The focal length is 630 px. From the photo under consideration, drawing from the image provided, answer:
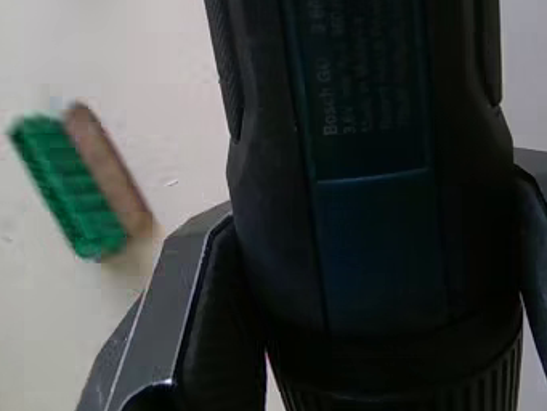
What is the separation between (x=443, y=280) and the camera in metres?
0.072

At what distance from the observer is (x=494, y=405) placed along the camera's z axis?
0.082 meters

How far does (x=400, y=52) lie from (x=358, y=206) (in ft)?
0.056

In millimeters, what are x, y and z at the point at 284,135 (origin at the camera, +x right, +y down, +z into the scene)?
(1, -7, 68)

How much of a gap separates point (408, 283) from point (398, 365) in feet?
0.036

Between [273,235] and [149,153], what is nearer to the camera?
[273,235]

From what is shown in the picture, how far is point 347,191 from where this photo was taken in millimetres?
68

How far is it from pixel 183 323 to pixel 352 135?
2.6 cm

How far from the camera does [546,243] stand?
0.221 feet

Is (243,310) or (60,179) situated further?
(60,179)

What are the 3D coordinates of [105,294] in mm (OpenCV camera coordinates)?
(-58, 31, 231)

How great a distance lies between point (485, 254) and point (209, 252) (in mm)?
33

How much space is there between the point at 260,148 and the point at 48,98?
0.180 meters

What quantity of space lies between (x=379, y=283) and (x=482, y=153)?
1.9cm

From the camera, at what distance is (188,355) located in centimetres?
6.5

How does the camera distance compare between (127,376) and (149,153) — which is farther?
(149,153)

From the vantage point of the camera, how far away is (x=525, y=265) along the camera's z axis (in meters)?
0.076

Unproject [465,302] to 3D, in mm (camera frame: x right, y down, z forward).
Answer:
(23, 12, 74)

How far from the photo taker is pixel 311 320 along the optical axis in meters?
0.076

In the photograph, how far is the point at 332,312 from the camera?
2.93 inches

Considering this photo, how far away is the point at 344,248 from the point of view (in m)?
0.071
